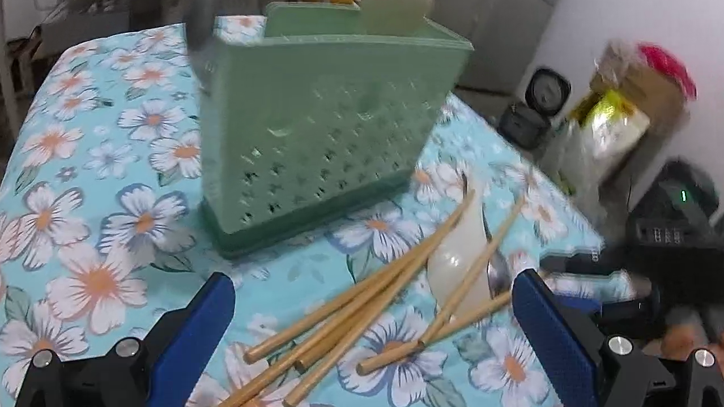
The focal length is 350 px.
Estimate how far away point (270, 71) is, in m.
0.145
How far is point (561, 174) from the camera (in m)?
1.311
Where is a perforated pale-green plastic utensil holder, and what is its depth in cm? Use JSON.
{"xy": [316, 116], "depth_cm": 18.6}
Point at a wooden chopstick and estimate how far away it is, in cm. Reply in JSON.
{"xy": [399, 352], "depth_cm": 18.5}
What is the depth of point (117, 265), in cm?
16.7
